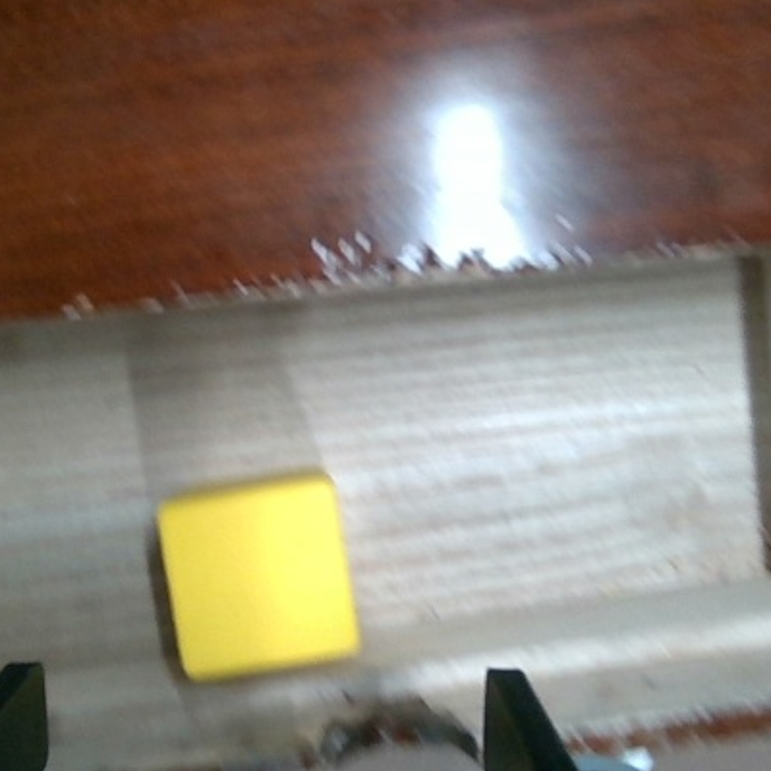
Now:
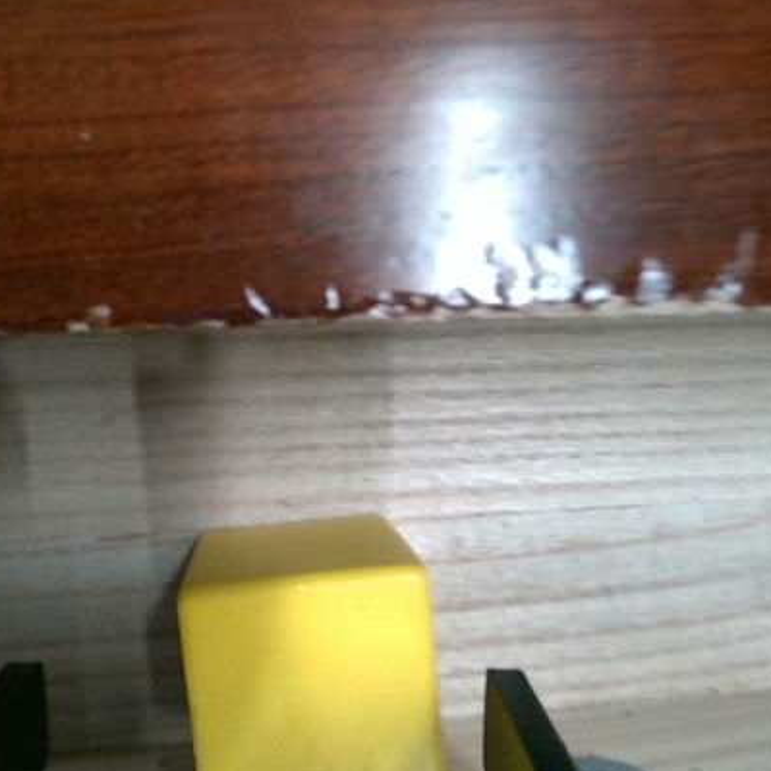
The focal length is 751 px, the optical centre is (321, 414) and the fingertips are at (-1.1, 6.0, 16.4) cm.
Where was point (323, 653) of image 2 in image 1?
[265, 547]
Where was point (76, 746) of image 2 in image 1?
[99, 655]
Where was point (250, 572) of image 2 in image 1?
[209, 494]
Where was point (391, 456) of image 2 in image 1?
[324, 420]
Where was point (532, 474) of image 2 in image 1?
[435, 427]
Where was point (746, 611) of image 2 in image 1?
[621, 527]
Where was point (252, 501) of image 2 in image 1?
[221, 460]
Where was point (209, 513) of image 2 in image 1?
[190, 471]
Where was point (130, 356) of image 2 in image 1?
[123, 354]
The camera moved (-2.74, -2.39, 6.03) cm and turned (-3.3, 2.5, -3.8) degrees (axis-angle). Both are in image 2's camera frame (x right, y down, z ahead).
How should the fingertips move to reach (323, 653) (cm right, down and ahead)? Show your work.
In image 1: (265, 547)
Lens distortion: small
Corrected for the turn = (265, 547) rotated by (3.3, -2.5, 3.8) degrees = (225, 498)
Parallax in y = 498 - 653 = -155 px
Pixels from centre = 498 - 414 = 84 px
Depth = (focal length × move down - pixels from centre × move ahead) / parallax = (751 × (-2.39) - 84 × 6.03) / (-155) = (-1794.89 - 506.52) / (-155) = -2301.41 / (-155) = 14.8 cm
Right of the camera = (x - centre x) × depth / focal length = (323 - 321) × 14.8 / 751 = 0.0 cm
Down from the camera = (y - centre y) × depth / focal length = (653 - 414) × 14.8 / 751 = 4.7 cm
Offset = (right, down, depth) - fingertips = (0.0, 4.7, 14.8) - (-1.1, 6.0, 16.4) = (1.1, -1.3, -1.6) cm
Would the fingertips close on that exact spot? maybe
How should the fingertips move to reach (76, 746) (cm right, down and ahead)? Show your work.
In image 1: (99, 655)
Lens distortion: small
Corrected for the turn = (99, 655) rotated by (3.3, -2.5, 3.8) degrees = (53, 595)
Parallax in y = 595 - 746 = -151 px
Pixels from centre = 595 - 414 = 181 px
Depth = (focal length × move down - pixels from centre × move ahead) / parallax = (751 × (-2.39) - 181 × 6.03) / (-151) = (-1794.89 - 1091.43) / (-151) = -2886.32 / (-151) = 19.1 cm
Right of the camera = (x - centre x) × depth / focal length = (76 - 321) × 19.1 / 751 = -6.2 cm
Down from the camera = (y - centre y) × depth / focal length = (746 - 414) × 19.1 / 751 = 8.4 cm
Offset = (right, down, depth) - fingertips = (-6.2, 8.4, 19.1) - (-1.1, 6.0, 16.4) = (-5.1, 2.4, 2.7) cm
Would the fingertips close on that exact spot? no
